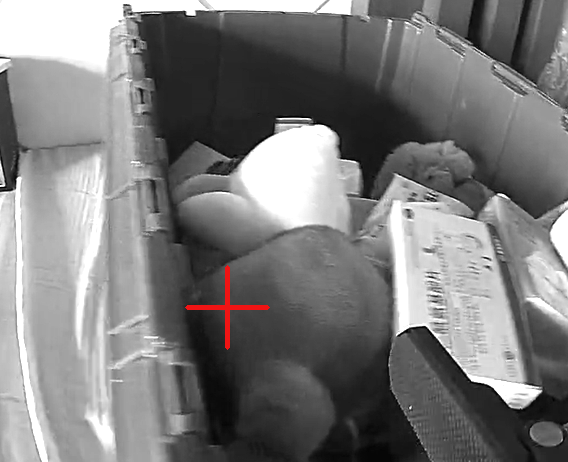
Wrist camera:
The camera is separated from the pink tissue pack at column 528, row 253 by 28.9 centimeters.
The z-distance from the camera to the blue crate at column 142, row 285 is 18.8 centimeters.
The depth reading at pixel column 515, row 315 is 23.4 centimeters.
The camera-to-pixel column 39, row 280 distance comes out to 56.7 centimeters.
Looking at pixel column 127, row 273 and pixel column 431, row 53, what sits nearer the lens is pixel column 127, row 273.
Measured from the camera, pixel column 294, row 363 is 19.9 centimeters away.
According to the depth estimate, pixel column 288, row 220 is 26.2 centimeters from the camera.
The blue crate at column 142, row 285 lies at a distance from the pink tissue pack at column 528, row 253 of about 23.3 centimeters.
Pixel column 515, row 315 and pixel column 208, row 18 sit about 48.4 centimeters from each other.
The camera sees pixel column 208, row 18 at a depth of 55.8 centimeters.
